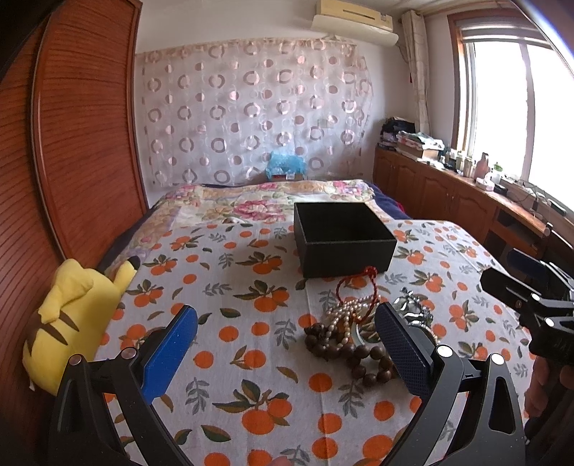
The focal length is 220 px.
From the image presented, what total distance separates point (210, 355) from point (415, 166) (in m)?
1.94

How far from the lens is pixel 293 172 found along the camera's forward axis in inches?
75.88

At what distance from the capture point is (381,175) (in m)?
2.07

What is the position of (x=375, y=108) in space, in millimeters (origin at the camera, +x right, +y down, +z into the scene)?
(924, -1408, 1844)

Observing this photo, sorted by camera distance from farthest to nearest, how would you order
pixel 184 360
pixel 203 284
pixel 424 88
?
pixel 424 88 → pixel 203 284 → pixel 184 360

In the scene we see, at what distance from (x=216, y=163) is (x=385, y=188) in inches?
67.10

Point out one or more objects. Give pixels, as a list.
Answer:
- wooden wardrobe [82,143]

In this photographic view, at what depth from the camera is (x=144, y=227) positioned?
871 mm

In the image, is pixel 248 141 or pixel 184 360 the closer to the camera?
pixel 184 360

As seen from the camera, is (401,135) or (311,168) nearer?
(401,135)

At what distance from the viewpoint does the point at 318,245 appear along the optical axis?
262 millimetres

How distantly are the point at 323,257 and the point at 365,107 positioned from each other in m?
2.22

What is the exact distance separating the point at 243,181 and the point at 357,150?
1.22m

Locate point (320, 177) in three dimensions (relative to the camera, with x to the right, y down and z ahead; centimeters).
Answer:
(34.4, -68.1, 216.7)

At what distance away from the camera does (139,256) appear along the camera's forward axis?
648mm

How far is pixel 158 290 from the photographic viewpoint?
0.26 meters

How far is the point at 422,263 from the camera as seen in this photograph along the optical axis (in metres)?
0.32

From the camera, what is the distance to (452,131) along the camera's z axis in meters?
1.37
